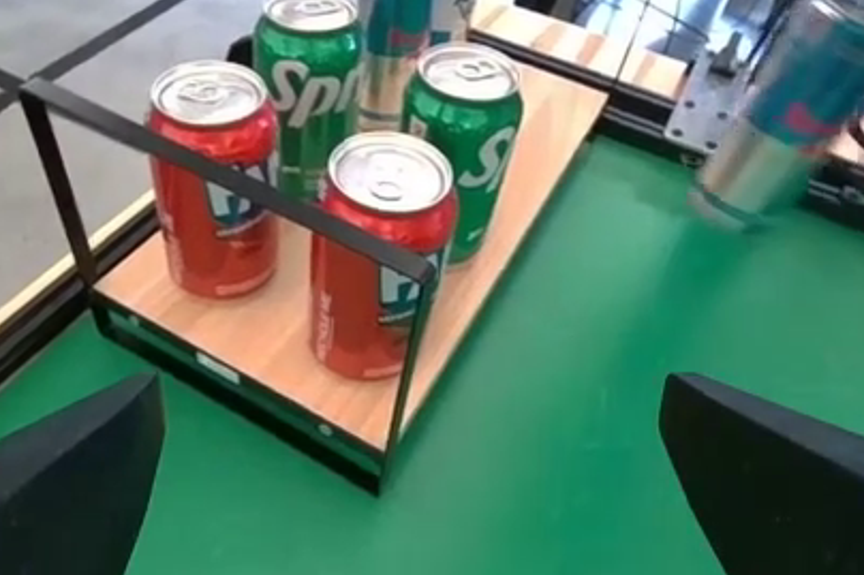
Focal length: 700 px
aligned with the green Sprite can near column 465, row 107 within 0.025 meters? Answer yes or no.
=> no
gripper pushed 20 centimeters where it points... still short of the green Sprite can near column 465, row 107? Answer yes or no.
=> yes
